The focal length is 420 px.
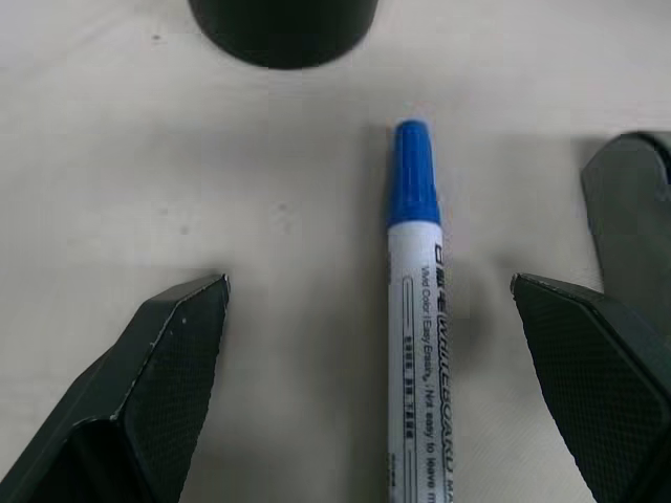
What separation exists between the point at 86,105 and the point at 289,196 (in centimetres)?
6.7

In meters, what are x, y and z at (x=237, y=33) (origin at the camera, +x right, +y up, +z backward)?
(-0.030, 0.068, -0.127)

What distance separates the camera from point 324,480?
0.090 meters

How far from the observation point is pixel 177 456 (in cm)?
6.9

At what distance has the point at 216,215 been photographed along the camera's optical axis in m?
0.112

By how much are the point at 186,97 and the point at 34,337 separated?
77 millimetres

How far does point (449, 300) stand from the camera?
10.8cm

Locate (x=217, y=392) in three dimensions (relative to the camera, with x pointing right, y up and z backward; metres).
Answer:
(-0.027, -0.032, -0.094)

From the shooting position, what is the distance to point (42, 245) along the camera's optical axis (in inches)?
4.11

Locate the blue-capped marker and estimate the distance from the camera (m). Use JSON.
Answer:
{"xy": [418, 313], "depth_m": 0.094}

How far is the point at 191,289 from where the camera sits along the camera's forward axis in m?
0.083

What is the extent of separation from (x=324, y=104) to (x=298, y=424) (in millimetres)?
93

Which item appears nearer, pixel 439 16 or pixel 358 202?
pixel 358 202

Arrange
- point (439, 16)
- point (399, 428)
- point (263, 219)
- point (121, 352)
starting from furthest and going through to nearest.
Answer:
point (439, 16), point (263, 219), point (399, 428), point (121, 352)

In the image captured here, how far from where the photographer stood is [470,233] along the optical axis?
116mm

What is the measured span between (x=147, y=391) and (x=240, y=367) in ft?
0.122

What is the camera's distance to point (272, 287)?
10.5 centimetres
